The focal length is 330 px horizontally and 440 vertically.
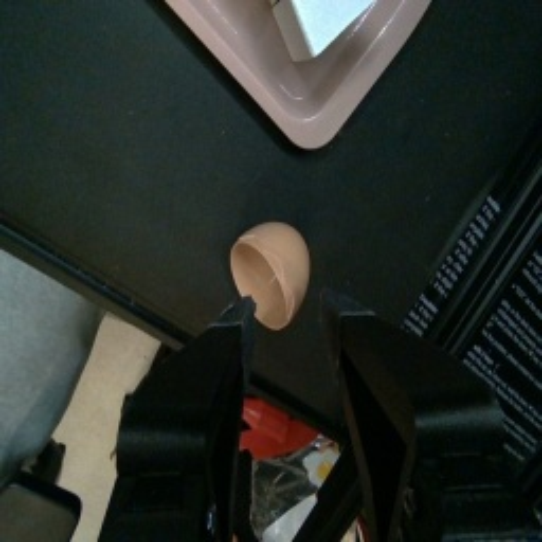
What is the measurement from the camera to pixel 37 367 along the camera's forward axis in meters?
0.326

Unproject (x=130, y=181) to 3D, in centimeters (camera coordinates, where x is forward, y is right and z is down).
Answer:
(19.1, -8.2, -3.8)

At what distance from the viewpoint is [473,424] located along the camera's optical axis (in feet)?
0.233

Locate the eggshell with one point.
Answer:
(272, 263)

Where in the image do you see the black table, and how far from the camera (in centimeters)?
(119,128), 18.3 centimeters

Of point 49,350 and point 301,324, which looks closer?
point 301,324

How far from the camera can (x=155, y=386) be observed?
8.4cm

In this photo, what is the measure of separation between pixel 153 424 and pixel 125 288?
0.151 metres

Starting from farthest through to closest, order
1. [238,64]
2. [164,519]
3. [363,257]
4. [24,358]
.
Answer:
[24,358] > [363,257] > [238,64] > [164,519]

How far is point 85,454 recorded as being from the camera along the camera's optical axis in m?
0.994

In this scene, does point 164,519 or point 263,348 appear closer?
point 164,519

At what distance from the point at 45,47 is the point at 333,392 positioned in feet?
0.767

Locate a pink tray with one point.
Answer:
(320, 53)

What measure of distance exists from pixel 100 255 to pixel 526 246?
27.6cm

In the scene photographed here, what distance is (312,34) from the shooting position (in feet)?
0.481

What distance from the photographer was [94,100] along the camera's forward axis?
0.585ft

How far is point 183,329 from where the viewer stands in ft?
0.714

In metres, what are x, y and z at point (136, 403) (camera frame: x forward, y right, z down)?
(0.078, -0.032, 0.024)

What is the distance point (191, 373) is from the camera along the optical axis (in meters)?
0.089

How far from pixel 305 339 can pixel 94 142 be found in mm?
158
